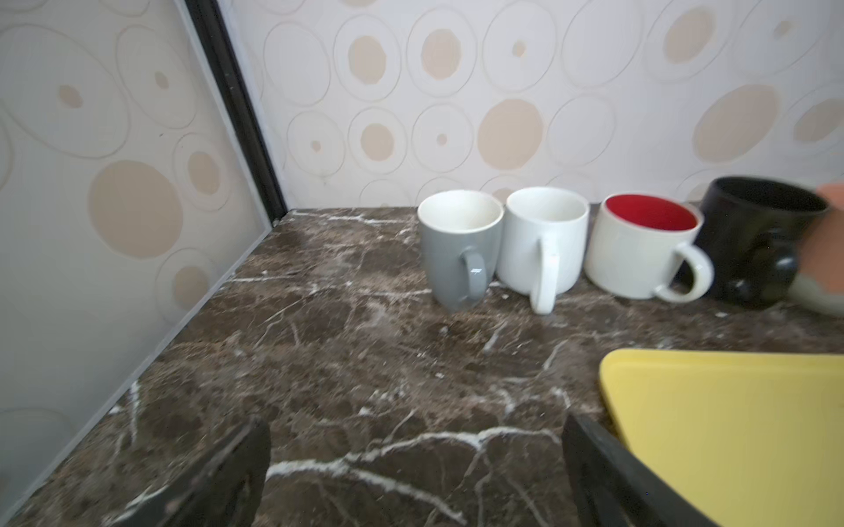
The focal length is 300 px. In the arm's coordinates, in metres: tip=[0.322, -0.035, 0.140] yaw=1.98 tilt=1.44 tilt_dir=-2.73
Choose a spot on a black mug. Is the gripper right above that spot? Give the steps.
Black mug: pixel (760, 213)
Where the gripper would land: below the image
Error right in the image ≈ 0.303 m
Error up in the image ≈ 0.183 m
Image right, in the arm's axes = (cos(yaw), sin(yaw)) = (cos(1.98), sin(1.98)) = (-0.398, 0.917)
Image up, in the arm's axes = (-sin(yaw), cos(yaw)) = (-0.917, -0.398)
Move = error right × image right + error up × image up = 0.303 × (-0.398, 0.917) + 0.183 × (-0.917, -0.398) = (-0.288, 0.205) m
New position = tip + move = (0.322, -0.035) + (-0.288, 0.205) = (0.034, 0.170) m
Length of the move = √((-0.288)² + 0.205²) = 0.354 m
Lined up (within 0.02 m)? 0.354 ≥ 0.02, so no
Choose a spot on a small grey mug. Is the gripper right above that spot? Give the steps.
Small grey mug: pixel (461, 216)
Where the gripper would land: below the image
Error right in the image ≈ 0.048 m
Error up in the image ≈ 0.232 m
Image right, in the arm's axes = (cos(yaw), sin(yaw)) = (cos(1.98), sin(1.98)) = (-0.398, 0.917)
Image up, in the arm's axes = (-sin(yaw), cos(yaw)) = (-0.917, -0.398)
Move = error right × image right + error up × image up = 0.048 × (-0.398, 0.917) + 0.232 × (-0.917, -0.398) = (-0.232, -0.048) m
New position = tip + move = (0.322, -0.035) + (-0.232, -0.048) = (0.090, -0.083) m
Length of the move = √((-0.232)² + (-0.048)²) = 0.237 m
Lined up (within 0.02 m)? 0.237 ≥ 0.02, so no
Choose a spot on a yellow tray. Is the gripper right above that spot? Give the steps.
Yellow tray: pixel (731, 423)
Where the gripper would land: below the image
Error right in the image ≈ 0.220 m
Error up in the image ≈ 0.062 m
Image right, in the arm's axes = (cos(yaw), sin(yaw)) = (cos(1.98), sin(1.98)) = (-0.398, 0.917)
Image up, in the arm's axes = (-sin(yaw), cos(yaw)) = (-0.917, -0.398)
Move = error right × image right + error up × image up = 0.220 × (-0.398, 0.917) + 0.062 × (-0.917, -0.398) = (-0.144, 0.177) m
New position = tip + move = (0.322, -0.035) + (-0.144, 0.177) = (0.178, 0.142) m
Length of the move = √((-0.144)² + 0.177²) = 0.228 m
Lined up (within 0.02 m)? 0.228 ≥ 0.02, so no
